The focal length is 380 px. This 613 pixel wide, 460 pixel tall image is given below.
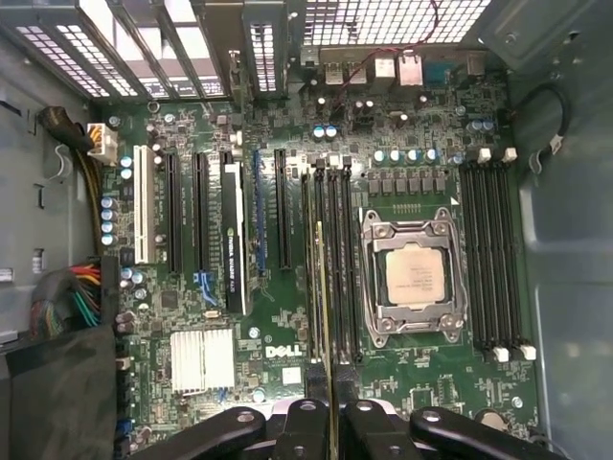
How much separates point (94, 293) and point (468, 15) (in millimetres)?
305

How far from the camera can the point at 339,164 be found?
28.9cm

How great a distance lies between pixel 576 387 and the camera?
0.829 feet

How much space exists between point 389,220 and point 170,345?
7.26 inches

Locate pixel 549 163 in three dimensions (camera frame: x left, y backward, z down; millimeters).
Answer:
(-175, -269, -52)

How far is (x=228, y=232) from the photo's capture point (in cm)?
21.8

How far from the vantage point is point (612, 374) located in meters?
0.223

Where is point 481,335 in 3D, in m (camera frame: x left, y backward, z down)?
(-0.133, -0.285, 0.076)

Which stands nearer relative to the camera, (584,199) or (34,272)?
(34,272)

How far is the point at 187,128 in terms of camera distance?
29.2 centimetres

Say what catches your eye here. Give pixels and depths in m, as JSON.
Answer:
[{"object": "small ribbed silver heat sink", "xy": [203, 359], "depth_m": 0.270}, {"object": "square silver CPU socket", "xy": [414, 278], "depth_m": 0.282}, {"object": "big green motherboard", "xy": [288, 317], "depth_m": 0.284}]

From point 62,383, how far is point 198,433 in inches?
5.57

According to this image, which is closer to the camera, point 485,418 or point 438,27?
point 438,27

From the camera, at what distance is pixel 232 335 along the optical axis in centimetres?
27.3

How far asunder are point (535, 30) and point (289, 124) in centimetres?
17.0

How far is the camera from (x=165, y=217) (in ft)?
0.934

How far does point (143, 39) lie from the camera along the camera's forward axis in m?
0.216

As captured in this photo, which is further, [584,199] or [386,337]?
[386,337]
